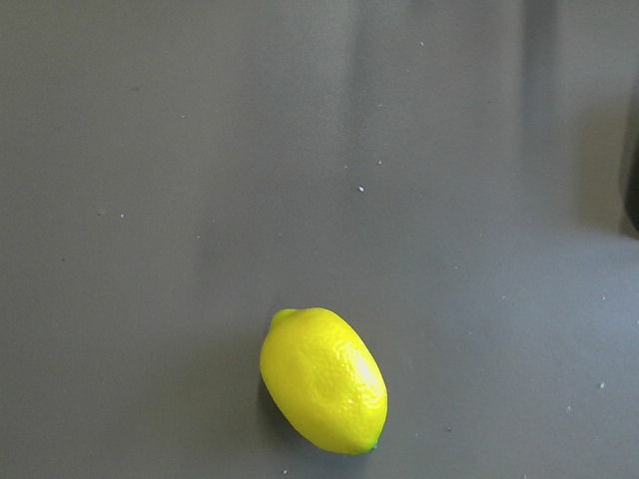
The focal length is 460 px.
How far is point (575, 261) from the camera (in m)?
0.315
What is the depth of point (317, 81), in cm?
33.6
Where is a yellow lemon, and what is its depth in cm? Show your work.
Location: (325, 378)
Edge pixels: (278, 312), (371, 450)
Apparent size = √((371 − 278)² + (450 − 312)²) = 166 px
Physical size ≈ 9.3 cm
Depth = focal length × physical size ÷ apparent size = 460 × 9.3 ÷ 166 = 25.8 cm
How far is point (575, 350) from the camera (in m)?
0.306
